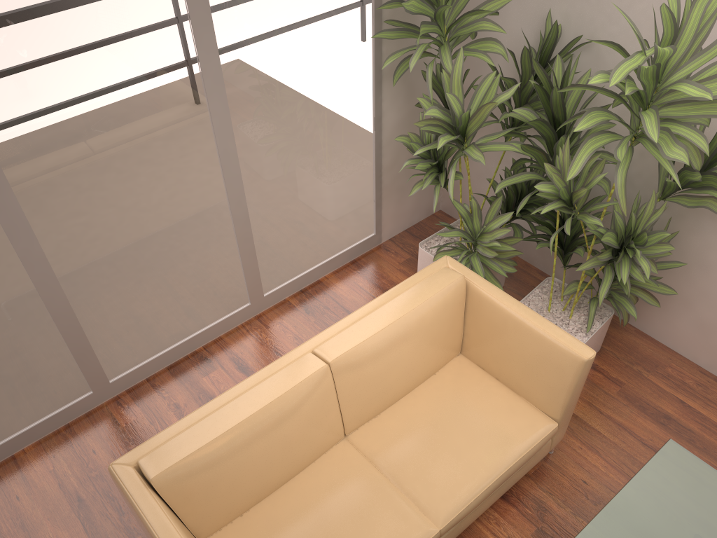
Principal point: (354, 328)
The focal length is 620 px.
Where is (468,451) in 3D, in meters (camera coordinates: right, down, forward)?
(0.49, 0.53, 2.66)

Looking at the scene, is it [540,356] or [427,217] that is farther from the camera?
[427,217]

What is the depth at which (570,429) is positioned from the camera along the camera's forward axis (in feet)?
10.6

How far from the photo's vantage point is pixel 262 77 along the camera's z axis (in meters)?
2.96

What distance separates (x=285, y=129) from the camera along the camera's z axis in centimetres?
322

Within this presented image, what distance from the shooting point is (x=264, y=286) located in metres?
3.77

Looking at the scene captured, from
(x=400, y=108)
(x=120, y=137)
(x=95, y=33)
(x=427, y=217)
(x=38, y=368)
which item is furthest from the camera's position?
(x=427, y=217)

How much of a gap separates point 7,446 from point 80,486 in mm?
452

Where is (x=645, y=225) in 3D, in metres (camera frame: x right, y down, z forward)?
(1.24, -0.44, 2.63)

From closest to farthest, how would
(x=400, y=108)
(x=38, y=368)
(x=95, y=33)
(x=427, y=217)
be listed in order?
1. (x=95, y=33)
2. (x=38, y=368)
3. (x=400, y=108)
4. (x=427, y=217)

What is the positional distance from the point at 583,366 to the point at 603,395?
37.0 inches

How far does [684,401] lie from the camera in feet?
10.9

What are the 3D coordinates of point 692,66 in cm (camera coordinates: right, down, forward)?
(114, -88, 209)

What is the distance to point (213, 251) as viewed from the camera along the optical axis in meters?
3.35

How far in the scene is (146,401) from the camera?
3434mm

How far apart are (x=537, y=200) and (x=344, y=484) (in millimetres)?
1864

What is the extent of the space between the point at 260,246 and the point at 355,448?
1414 millimetres

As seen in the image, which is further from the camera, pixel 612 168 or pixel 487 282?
pixel 612 168

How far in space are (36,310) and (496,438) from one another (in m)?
2.16

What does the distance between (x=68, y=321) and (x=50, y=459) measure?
30.0 inches

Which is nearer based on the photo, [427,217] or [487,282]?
[487,282]

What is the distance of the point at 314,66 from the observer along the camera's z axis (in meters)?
3.12

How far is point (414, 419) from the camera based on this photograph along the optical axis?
2.80 meters
